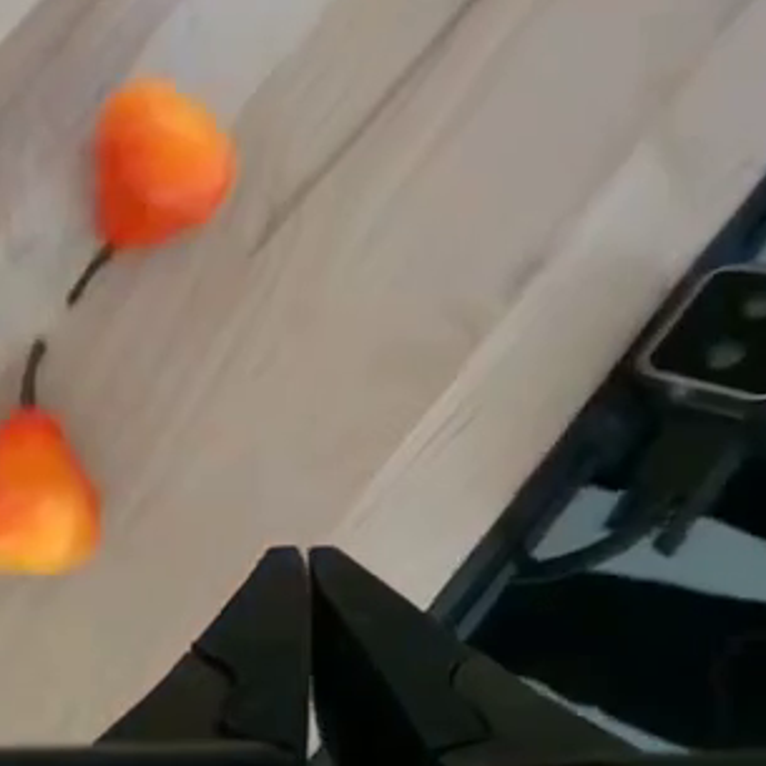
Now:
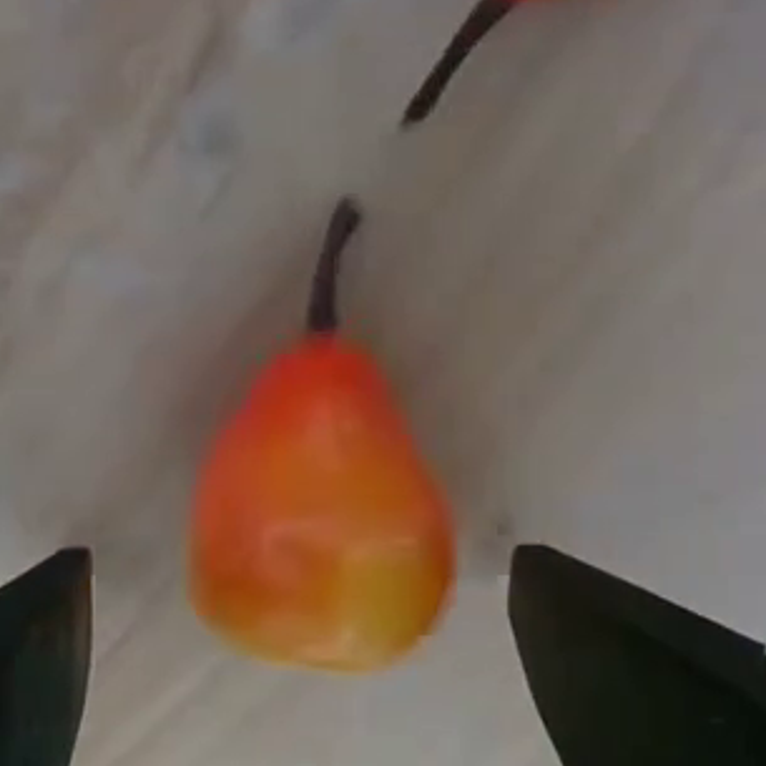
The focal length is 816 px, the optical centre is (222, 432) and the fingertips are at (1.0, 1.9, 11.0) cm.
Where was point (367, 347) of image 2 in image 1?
[51, 416]
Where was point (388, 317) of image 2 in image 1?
[61, 402]
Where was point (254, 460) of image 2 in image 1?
[0, 461]
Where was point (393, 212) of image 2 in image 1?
[63, 349]
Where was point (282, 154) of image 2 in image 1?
[5, 316]
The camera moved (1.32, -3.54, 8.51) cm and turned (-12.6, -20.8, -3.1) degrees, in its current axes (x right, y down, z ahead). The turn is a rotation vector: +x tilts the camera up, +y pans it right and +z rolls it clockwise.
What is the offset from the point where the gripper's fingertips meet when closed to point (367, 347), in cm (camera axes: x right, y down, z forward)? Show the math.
Match in image 1: (51, 416)
Lens distortion: small
With the camera's turn undone = (51, 416) rotated by (12.6, 20.8, 3.1) degrees = (357, 230)
Parallax in y = 230 - 347 = -117 px
Pixels from centre = 230 - 432 = -202 px
Depth = (focal length * move down - pixels from centre * move ahead) / parallax = (816 * (-3.54) - (-202) * 8.51) / (-117) = (-2888.64 - (-1719.02)) / (-117) = -1169.62 / (-117) = 10.0 cm
Right of the camera = (x - centre x) * depth / focal length = (367 - 222) * 10.0 / 816 = 1.8 cm
Down from the camera = (y - centre y) * depth / focal length = (347 - 432) * 10.0 / 816 = -1.0 cm
From the fingertips = (right, down, depth) - fingertips = (1.8, -1.0, 10.0) - (1.0, 1.9, 11.0) = (0.8, -2.9, -1.0) cm
If I closed now, would that point be between the fingertips? no
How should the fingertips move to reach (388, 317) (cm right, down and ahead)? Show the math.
Match in image 1: (61, 402)
Lens distortion: small
With the camera's turn undone = (61, 402) rotated by (12.6, 20.8, 3.1) degrees = (368, 216)
Parallax in y = 216 - 317 = -101 px
Pixels from centre = 216 - 432 = -216 px
Depth = (focal length * move down - pixels from centre * move ahead) / parallax = (816 * (-3.54) - (-216) * 8.51) / (-101) = (-2888.64 - (-1838.16)) / (-101) = -1050.48 / (-101) = 10.4 cm
Right of the camera = (x - centre x) * depth / focal length = (388 - 222) * 10.4 / 816 = 2.1 cm
Down from the camera = (y - centre y) * depth / focal length = (317 - 432) * 10.4 / 816 = -1.5 cm
From the fingertips = (right, down, depth) - fingertips = (2.1, -1.5, 10.4) - (1.0, 1.9, 11.0) = (1.1, -3.4, -0.6) cm
If I closed now, would that point be between the fingertips? no
